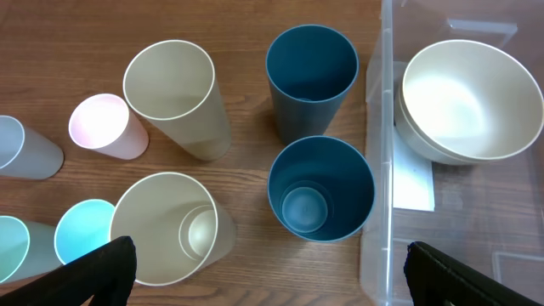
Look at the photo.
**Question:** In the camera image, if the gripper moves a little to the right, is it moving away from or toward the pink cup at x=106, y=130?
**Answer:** away from

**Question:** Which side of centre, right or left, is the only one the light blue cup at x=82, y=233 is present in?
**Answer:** left

